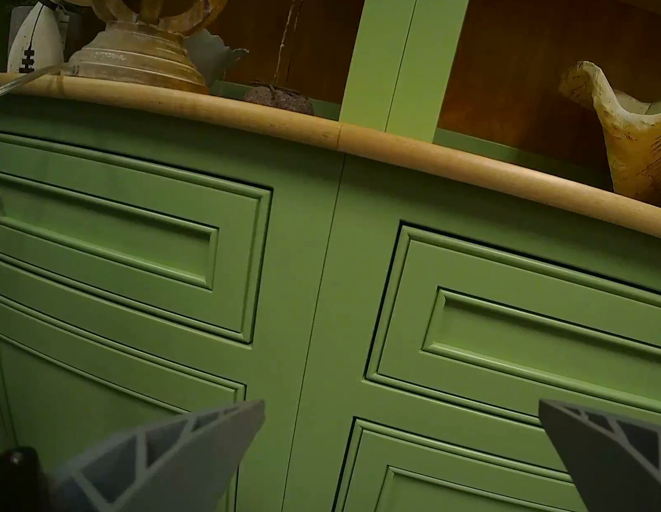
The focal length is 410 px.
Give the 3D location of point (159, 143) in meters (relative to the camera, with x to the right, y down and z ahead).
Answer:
(-0.140, -0.092, 0.343)

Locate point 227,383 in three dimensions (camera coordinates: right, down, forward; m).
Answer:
(-0.097, 0.116, 0.374)

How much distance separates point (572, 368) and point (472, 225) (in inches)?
5.61

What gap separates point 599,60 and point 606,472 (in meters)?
0.735

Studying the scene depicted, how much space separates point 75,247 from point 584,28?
76.2 centimetres

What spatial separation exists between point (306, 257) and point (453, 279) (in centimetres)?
11.7

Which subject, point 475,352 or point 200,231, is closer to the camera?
point 475,352

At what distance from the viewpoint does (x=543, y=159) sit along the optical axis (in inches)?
24.60

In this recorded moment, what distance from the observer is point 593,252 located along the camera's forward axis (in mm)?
262

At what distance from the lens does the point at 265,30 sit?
28.57 inches

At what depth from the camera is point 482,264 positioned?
0.287 m

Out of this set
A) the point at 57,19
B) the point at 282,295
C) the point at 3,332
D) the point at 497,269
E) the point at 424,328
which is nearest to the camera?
the point at 497,269

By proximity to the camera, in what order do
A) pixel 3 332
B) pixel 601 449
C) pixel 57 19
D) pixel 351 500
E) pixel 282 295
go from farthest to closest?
pixel 57 19 → pixel 3 332 → pixel 351 500 → pixel 282 295 → pixel 601 449

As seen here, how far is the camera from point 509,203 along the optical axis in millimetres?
274

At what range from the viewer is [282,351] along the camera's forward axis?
1.153ft

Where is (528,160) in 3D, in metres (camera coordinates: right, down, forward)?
(0.321, -0.164, 0.629)

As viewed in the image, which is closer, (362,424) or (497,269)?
(497,269)

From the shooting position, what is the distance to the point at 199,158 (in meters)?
0.336

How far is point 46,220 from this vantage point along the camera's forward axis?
40.3cm

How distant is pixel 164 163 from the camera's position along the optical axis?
347mm

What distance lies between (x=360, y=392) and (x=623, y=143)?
1.290ft

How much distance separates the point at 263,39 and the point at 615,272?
27.35 inches
